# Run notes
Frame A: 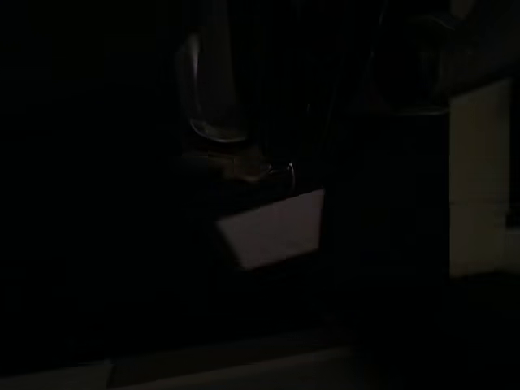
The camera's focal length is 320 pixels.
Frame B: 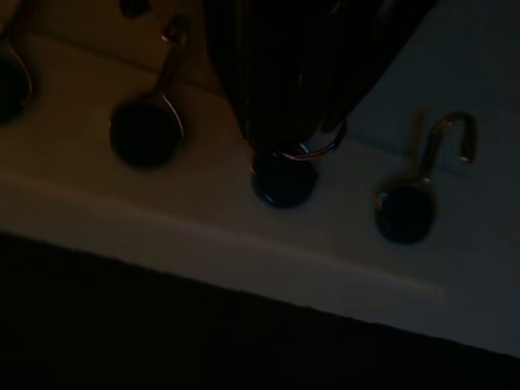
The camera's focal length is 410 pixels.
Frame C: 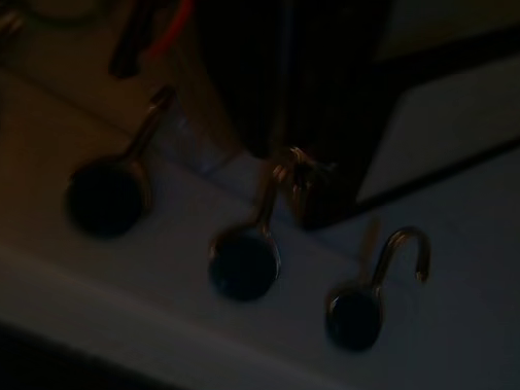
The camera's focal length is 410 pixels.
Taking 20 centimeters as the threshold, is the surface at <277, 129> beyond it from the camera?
no
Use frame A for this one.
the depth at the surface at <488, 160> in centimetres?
84.9 centimeters
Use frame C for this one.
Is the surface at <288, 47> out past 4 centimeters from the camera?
yes
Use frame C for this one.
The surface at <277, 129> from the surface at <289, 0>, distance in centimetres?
2.8 centimeters
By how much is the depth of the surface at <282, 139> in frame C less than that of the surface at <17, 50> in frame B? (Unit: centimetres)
2.9 centimeters
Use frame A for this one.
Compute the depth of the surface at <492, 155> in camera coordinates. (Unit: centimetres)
85.2 centimeters
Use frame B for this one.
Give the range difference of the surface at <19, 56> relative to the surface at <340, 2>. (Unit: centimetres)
5.6 centimeters
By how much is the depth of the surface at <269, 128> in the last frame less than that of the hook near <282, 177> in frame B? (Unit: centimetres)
5.9 centimeters
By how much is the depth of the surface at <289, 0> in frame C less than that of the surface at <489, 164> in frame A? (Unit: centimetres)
77.5 centimeters
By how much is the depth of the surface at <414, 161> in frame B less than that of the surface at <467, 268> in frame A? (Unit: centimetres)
66.6 centimeters
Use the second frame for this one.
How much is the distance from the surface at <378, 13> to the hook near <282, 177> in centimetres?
8.5 centimeters
